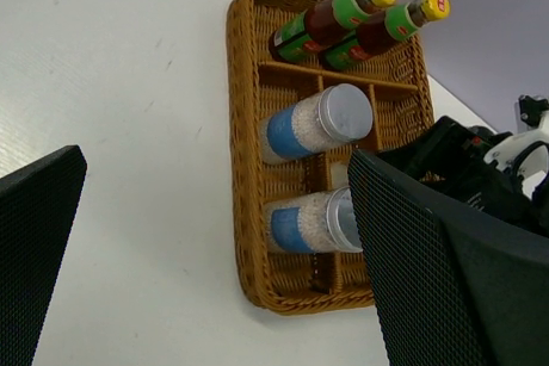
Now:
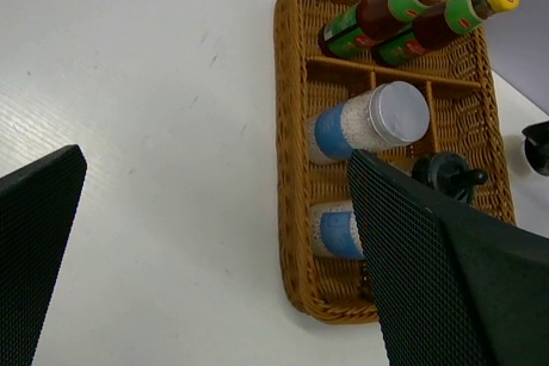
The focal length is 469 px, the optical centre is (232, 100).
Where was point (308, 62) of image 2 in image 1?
[260, 67]
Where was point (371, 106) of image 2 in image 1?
[320, 108]
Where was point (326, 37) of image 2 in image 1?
[276, 43]
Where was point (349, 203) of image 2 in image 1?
[297, 200]
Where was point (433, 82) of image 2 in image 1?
[376, 85]
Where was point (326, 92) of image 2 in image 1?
[277, 95]
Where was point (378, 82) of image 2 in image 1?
[326, 85]
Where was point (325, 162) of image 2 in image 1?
[277, 162]
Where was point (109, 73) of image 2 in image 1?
[64, 78]
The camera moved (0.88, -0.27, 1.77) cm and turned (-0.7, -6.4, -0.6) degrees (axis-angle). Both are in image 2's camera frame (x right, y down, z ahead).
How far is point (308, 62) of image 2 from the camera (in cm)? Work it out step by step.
Same point in image 1: (260, 67)
Lens distortion: small
Without the rotation = (260, 67) rotated by (0.7, 6.4, 0.6) degrees = (314, 61)
Shift in x = 314 - 308 = 6 px, too small to triangulate
Depth by eye ≈ 52.7 cm
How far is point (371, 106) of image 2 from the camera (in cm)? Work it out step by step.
Same point in image 1: (320, 108)
Lens distortion: small
Without the rotation = (320, 108) rotated by (0.7, 6.4, 0.6) degrees = (376, 104)
Shift in x = 376 - 371 = 5 px, too small to triangulate
Depth by eye ≈ 42.2 cm
